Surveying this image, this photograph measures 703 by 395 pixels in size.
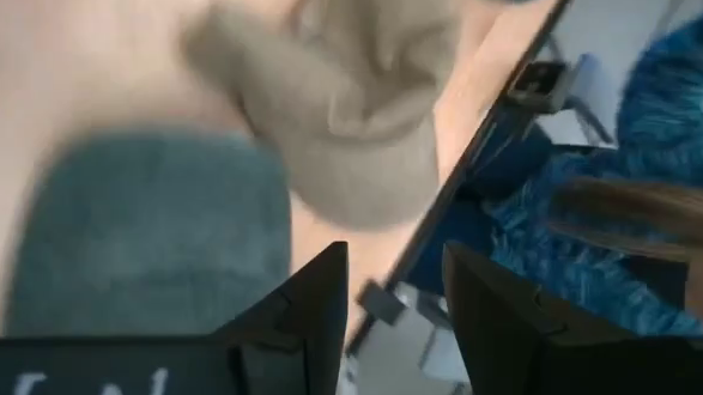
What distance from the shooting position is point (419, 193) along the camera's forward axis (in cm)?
33.4

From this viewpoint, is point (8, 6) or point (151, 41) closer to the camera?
point (8, 6)

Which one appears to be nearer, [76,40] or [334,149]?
[76,40]

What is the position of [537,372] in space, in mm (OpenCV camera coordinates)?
(29, 27, 59)

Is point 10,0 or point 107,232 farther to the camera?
point 107,232

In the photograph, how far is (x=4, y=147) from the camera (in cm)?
19.5

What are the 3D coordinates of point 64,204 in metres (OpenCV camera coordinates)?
(-0.157, 0.004, 0.215)

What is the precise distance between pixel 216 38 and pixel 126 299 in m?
0.17

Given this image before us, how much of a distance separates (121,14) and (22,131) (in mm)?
77

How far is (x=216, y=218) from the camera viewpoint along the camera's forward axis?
26.1 cm

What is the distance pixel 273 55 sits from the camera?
0.755 feet

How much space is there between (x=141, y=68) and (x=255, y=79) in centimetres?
6.2

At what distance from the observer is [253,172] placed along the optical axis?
26.7cm

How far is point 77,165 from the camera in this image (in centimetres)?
21.4

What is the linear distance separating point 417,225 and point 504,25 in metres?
0.21

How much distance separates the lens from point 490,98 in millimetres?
383

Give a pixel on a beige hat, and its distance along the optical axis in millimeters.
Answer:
(334, 107), 235 millimeters

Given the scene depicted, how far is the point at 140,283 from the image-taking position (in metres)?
0.25
